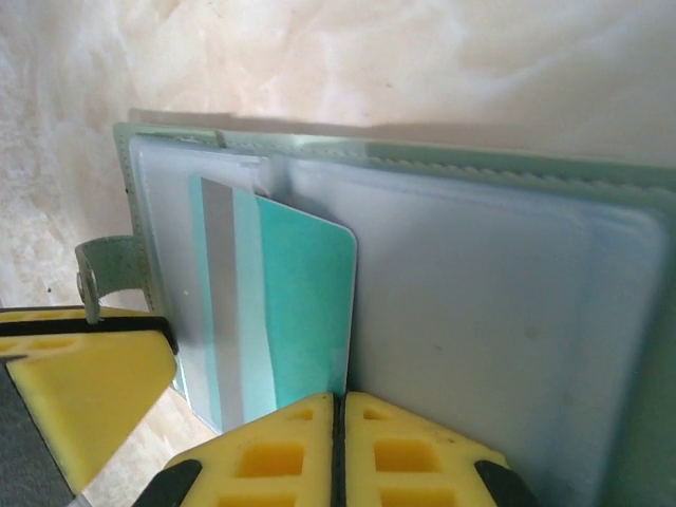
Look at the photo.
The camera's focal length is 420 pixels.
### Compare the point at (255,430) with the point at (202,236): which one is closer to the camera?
The point at (255,430)

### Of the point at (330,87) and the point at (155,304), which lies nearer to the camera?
The point at (330,87)

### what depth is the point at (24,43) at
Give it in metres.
Around 0.189 meters

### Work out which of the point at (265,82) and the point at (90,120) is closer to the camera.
The point at (265,82)

